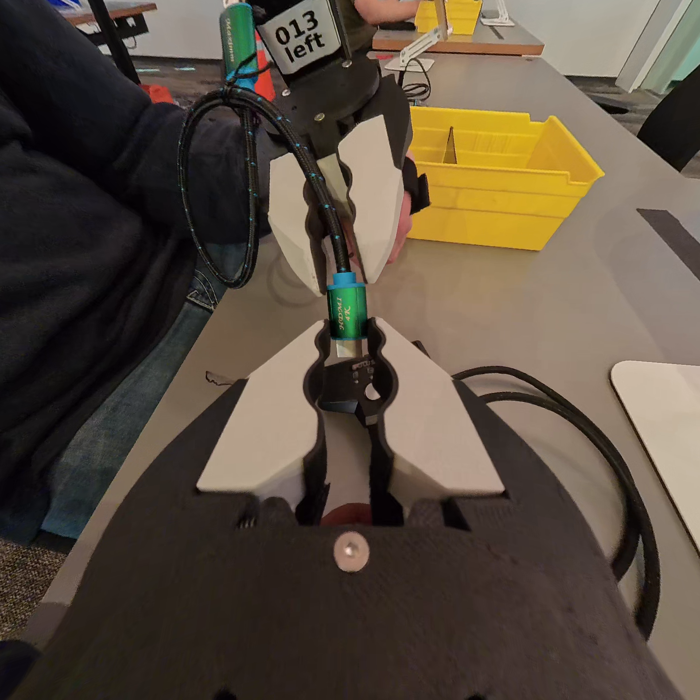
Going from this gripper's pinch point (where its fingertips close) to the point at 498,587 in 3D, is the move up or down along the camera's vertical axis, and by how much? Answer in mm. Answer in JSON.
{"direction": "down", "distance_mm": 52}

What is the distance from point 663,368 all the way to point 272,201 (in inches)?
14.89

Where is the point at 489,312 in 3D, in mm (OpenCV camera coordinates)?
(157, -43, 331)

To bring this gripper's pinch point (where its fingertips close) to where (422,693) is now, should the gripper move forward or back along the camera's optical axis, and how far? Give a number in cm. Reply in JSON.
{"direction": "back", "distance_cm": 11.6}

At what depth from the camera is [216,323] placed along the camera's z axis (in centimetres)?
31.5

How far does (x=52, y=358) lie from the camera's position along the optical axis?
0.24 metres

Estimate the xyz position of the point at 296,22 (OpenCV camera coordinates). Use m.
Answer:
(-0.028, -0.174, 0.156)

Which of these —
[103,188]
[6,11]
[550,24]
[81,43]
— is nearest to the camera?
[6,11]

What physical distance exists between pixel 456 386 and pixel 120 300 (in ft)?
1.07

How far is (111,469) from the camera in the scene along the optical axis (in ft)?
0.89

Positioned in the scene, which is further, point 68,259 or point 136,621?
point 68,259

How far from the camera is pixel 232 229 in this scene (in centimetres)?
34.2

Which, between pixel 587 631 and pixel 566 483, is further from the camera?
pixel 566 483

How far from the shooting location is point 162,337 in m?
0.32

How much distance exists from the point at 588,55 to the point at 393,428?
5.65 m

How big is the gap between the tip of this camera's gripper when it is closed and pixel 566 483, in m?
0.21

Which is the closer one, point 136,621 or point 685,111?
point 136,621

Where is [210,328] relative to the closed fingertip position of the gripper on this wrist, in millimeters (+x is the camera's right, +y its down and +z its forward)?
(-148, -8, 158)

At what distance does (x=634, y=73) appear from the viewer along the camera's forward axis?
11.144ft

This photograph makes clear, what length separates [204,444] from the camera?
72 mm

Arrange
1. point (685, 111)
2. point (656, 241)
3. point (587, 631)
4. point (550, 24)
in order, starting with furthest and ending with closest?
point (550, 24) → point (685, 111) → point (656, 241) → point (587, 631)

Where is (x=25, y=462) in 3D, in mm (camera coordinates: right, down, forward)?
(-276, 96, 250)

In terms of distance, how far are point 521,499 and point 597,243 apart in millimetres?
507

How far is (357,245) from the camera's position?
0.447 feet

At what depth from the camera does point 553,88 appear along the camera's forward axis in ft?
3.09

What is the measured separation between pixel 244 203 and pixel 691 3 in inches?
218.50

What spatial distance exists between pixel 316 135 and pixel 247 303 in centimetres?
20.3
